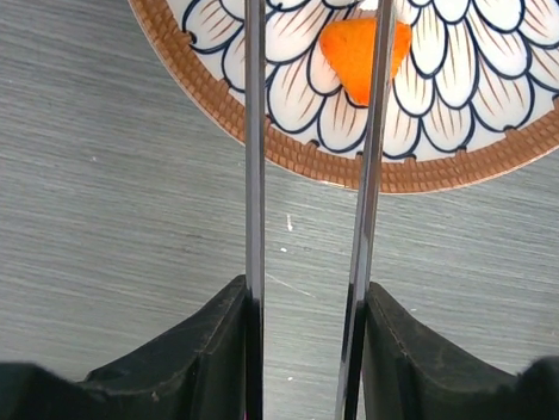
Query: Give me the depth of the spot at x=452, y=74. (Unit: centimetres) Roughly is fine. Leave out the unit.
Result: 19
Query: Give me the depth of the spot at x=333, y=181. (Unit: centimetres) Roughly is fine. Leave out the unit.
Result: 19
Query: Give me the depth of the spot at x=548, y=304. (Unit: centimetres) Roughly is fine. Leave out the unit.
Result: 26
